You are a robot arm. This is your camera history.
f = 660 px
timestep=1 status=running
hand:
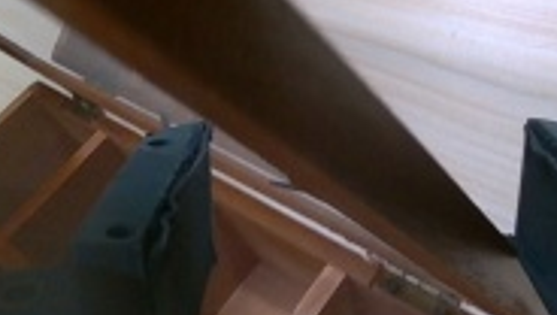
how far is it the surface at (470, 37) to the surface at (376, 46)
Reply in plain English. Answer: Around 1.8 in, point to point.
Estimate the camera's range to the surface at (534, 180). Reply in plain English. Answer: Approximately 3.8 in.
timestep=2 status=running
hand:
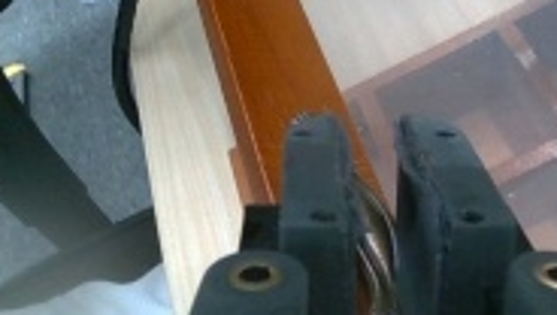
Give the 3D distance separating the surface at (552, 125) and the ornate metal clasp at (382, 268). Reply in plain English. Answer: It comes to 4.0 in.
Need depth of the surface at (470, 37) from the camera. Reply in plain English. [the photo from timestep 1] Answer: Roughly 12.0 in.
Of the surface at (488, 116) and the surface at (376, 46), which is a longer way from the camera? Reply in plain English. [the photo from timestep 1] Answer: The surface at (376, 46) is farther.
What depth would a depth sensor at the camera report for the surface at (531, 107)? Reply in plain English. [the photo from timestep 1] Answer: Maybe 10.6 in.
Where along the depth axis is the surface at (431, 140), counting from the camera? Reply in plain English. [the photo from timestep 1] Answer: Maybe 10.9 in.
